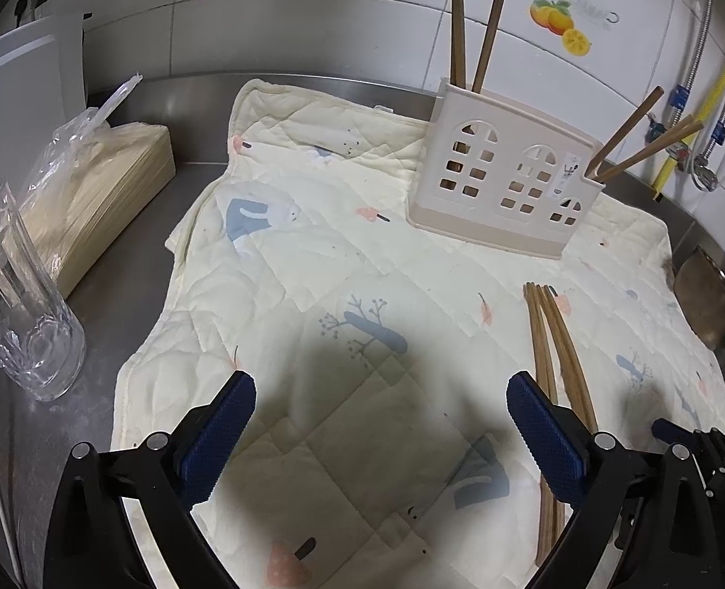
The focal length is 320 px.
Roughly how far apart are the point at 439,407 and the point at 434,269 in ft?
0.41

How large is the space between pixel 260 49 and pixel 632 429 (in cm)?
54.2

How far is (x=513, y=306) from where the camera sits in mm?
250

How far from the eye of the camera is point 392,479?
0.15 meters

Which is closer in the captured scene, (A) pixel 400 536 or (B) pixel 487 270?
(A) pixel 400 536

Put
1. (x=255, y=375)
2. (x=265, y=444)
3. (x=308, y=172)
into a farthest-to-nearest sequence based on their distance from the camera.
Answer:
1. (x=308, y=172)
2. (x=255, y=375)
3. (x=265, y=444)

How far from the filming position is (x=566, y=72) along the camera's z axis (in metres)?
0.26

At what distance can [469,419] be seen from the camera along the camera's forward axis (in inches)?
6.94

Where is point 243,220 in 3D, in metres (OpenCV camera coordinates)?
(-0.102, -0.063, 0.252)

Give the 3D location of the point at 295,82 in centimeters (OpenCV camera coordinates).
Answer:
(-7.8, -23.3, 28.6)

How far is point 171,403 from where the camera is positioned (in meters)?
0.14

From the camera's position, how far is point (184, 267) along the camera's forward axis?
8.31 inches

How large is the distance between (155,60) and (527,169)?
467 mm

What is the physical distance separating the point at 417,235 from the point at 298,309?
143 millimetres

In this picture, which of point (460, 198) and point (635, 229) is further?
point (635, 229)

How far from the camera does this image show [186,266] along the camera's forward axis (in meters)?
0.21

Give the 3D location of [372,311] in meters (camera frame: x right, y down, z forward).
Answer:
(0.007, 0.012, 0.222)

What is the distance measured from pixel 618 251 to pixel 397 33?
0.45 meters

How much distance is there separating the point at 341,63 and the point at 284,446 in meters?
0.37

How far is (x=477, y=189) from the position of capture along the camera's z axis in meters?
0.26

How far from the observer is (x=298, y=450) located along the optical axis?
0.15 metres

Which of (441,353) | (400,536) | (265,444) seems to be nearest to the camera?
(400,536)

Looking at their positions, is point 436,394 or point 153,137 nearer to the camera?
point 436,394
